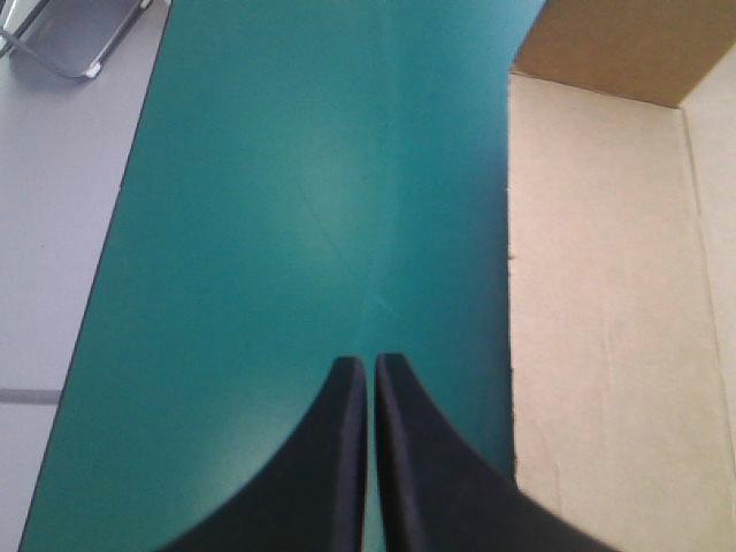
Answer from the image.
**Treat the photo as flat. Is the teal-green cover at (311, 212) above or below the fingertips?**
above

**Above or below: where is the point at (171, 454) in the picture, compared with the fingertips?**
below

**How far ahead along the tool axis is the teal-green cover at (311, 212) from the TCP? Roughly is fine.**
0.23 m

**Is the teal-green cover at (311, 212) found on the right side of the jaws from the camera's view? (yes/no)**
no

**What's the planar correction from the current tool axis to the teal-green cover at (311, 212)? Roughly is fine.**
left: 0.03 m, down: 0.03 m

